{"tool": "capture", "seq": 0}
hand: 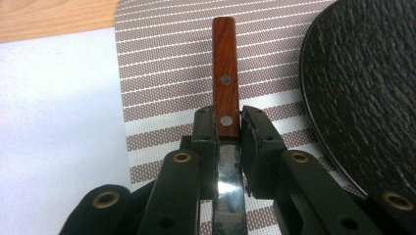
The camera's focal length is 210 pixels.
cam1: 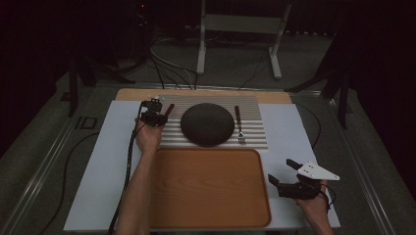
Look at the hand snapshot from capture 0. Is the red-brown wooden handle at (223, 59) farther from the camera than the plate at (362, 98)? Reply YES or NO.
NO
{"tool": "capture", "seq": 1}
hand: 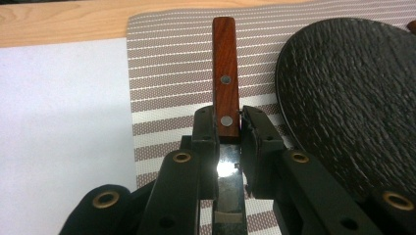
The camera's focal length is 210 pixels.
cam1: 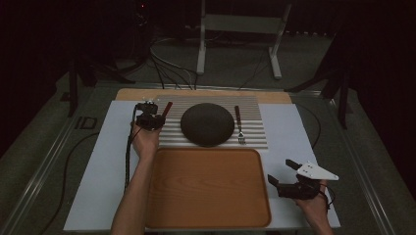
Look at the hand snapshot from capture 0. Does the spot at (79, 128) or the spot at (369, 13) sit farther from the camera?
the spot at (369, 13)
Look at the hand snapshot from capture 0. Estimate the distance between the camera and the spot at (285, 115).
about 0.17 m
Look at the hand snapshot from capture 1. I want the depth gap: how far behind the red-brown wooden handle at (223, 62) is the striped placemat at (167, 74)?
about 0.10 m
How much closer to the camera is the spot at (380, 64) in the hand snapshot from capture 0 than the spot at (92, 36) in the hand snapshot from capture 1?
0.08 m
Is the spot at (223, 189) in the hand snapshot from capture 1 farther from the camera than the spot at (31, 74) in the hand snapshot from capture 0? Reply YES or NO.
NO
